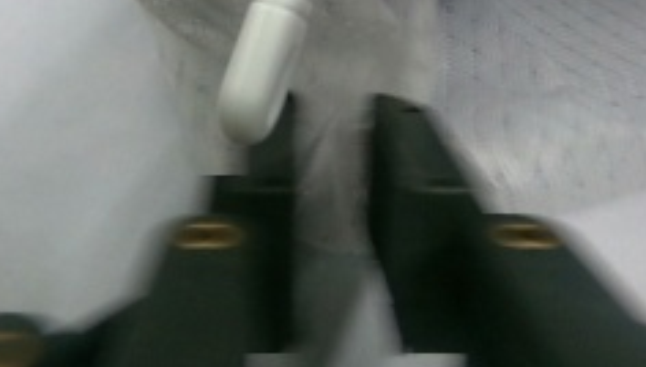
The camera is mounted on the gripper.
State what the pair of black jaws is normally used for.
They are normally used for gripping and holding objects.
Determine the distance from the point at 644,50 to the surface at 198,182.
108 mm
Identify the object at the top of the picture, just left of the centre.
A white, round-ended rod-like object
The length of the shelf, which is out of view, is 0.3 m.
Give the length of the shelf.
The shelf is 0.3 m long.
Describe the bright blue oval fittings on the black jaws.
The oval fittings on the black jaws are not blue; they are a brassy gold colour.
